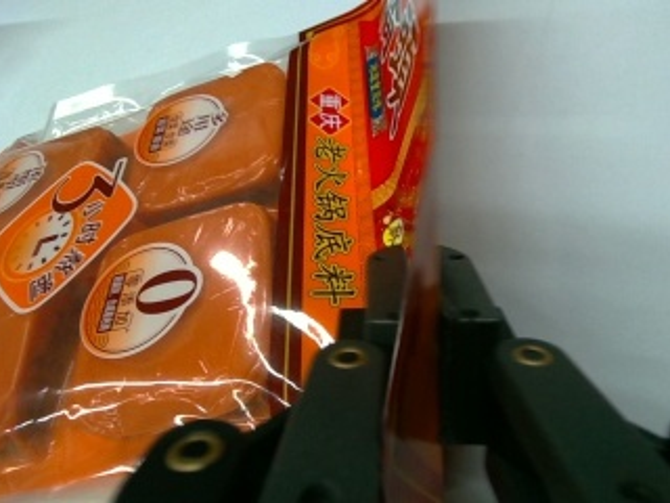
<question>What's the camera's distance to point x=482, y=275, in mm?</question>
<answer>I'd say 118 millimeters.</answer>
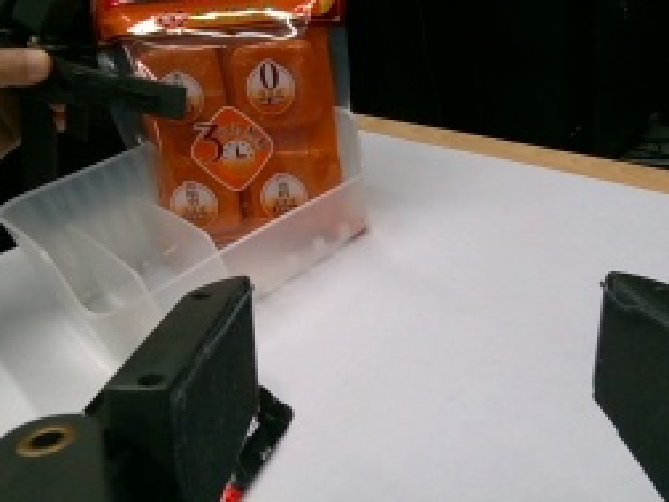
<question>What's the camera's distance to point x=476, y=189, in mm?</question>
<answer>I'd say 484 millimeters.</answer>
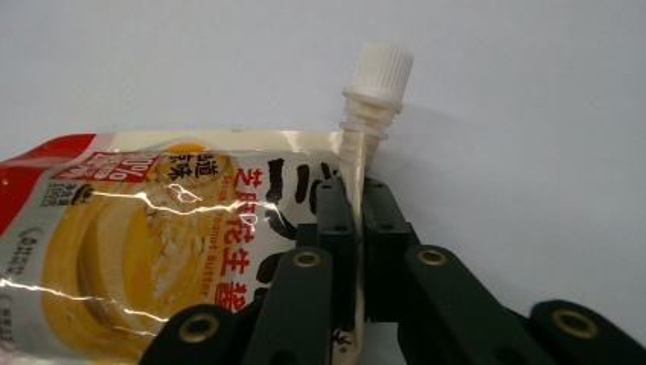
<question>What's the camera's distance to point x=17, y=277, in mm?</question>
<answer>I'd say 93 millimeters.</answer>
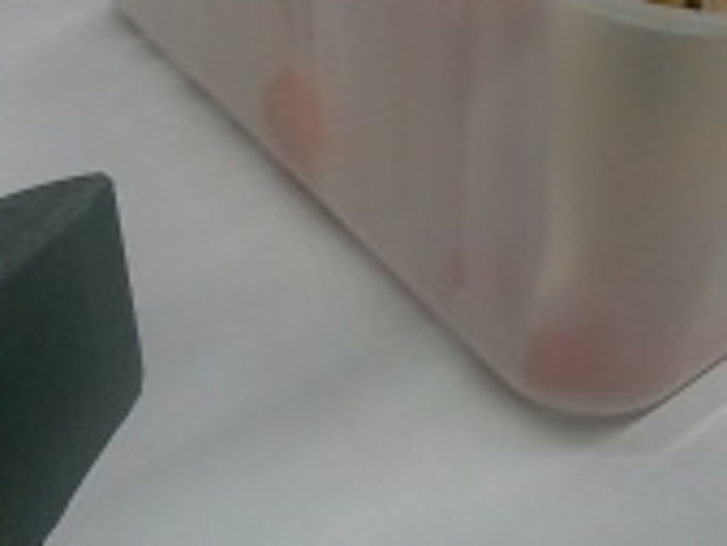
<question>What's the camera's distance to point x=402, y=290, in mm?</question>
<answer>I'd say 202 millimeters.</answer>
